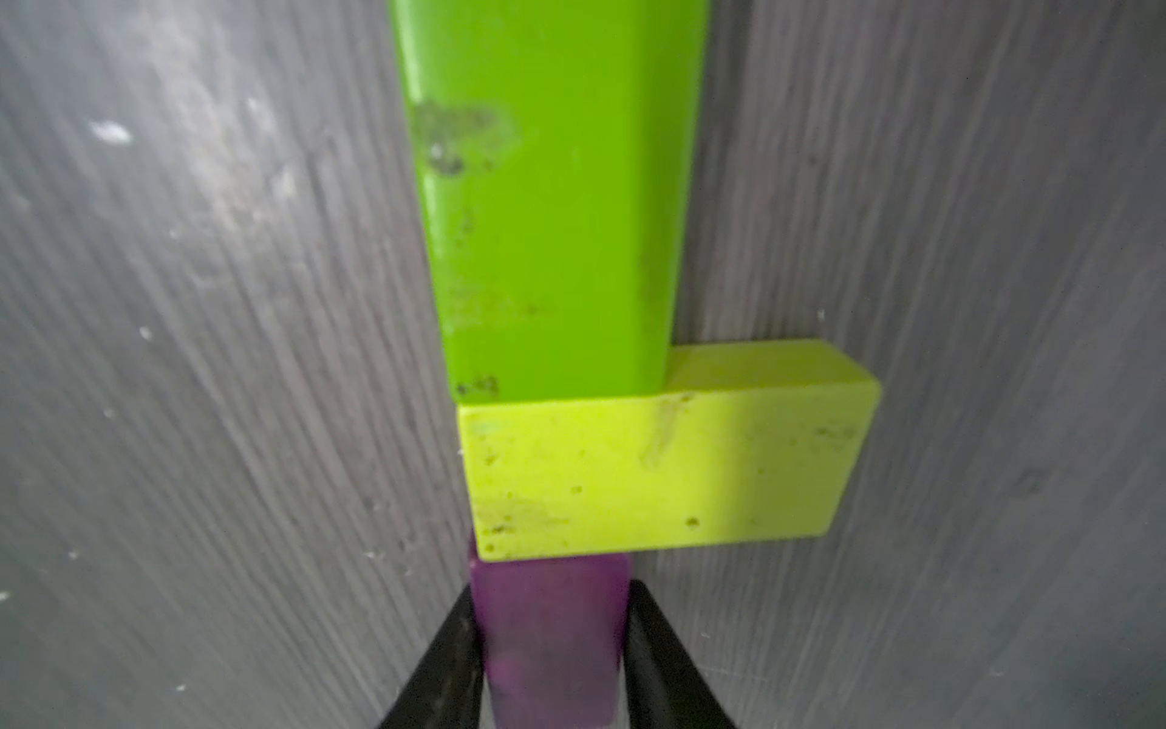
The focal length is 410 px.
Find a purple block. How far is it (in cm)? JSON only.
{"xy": [548, 605], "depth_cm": 7.6}
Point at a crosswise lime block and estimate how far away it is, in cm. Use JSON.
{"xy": [714, 462], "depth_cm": 6.0}
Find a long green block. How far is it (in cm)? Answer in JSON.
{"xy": [577, 338], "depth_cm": 5.1}
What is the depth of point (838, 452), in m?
0.061
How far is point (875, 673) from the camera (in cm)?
11.4
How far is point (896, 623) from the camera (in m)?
0.104
